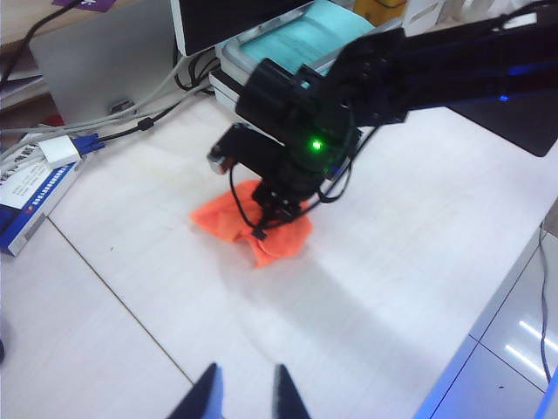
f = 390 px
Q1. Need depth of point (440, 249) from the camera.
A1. It's roughly 54.8 cm from the lens.

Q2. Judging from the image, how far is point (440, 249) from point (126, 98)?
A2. Close to 53.7 cm.

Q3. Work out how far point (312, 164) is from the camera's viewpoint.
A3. I'd say 39.3 cm.

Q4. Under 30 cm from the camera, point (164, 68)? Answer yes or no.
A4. no

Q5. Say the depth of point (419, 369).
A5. 44.6 cm from the camera.

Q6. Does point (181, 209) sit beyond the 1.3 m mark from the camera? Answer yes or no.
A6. no

